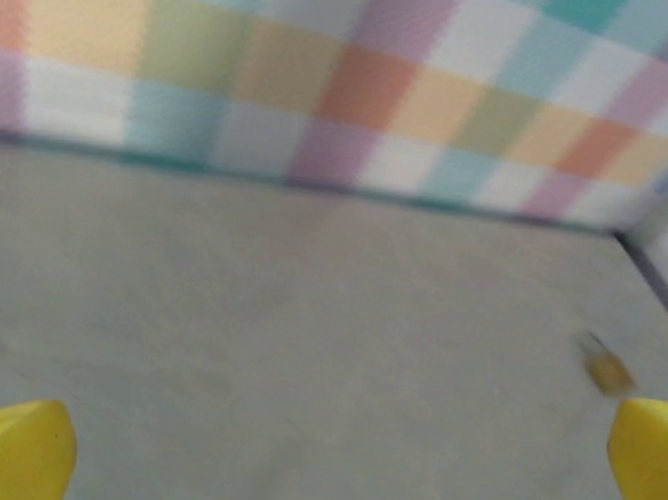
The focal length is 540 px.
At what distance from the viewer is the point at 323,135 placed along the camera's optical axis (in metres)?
0.574

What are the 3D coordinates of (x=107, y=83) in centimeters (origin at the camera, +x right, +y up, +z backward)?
(-20.4, 14.9, -47.3)

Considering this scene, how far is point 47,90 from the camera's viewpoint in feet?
1.528

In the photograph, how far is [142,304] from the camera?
42.5cm

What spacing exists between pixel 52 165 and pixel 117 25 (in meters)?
0.139

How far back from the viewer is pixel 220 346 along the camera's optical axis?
428 mm

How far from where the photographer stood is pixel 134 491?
34.0cm

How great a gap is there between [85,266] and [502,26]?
0.442m

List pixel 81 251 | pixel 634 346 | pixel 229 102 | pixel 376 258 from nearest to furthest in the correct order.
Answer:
pixel 81 251 → pixel 229 102 → pixel 376 258 → pixel 634 346

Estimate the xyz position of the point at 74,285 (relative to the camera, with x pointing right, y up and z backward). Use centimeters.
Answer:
(-19.9, -2.7, -41.2)

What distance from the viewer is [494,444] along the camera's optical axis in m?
0.475

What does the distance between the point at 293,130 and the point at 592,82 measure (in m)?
0.347

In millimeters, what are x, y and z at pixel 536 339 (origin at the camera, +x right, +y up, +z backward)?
(222, -99, -590)

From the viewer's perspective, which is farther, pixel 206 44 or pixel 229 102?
pixel 229 102

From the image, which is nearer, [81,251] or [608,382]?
[81,251]

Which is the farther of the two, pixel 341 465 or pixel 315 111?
pixel 315 111

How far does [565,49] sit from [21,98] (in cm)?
53.6

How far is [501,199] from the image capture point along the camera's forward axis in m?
0.730

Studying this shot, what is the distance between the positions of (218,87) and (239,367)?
0.260 meters

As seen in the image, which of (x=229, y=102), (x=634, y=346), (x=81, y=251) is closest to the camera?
(x=81, y=251)

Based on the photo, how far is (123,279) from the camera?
432 millimetres

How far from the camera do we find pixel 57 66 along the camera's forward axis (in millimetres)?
450

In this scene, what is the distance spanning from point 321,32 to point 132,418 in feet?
1.167
